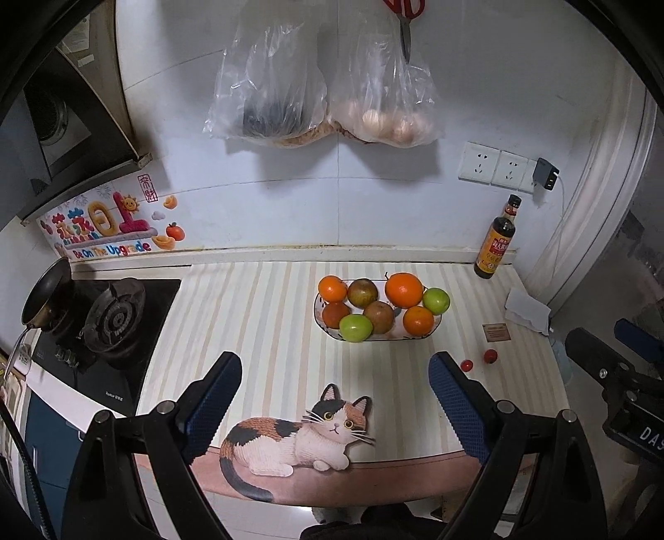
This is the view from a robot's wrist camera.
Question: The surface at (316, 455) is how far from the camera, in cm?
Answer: 35.2 centimeters

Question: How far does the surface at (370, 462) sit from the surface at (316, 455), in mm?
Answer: 92 millimeters

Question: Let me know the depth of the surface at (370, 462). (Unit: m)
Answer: 0.341 meters

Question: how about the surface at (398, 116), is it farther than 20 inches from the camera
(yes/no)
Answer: no

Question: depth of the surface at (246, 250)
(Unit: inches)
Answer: 24.7 inches

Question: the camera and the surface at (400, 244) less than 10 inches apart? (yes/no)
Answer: no

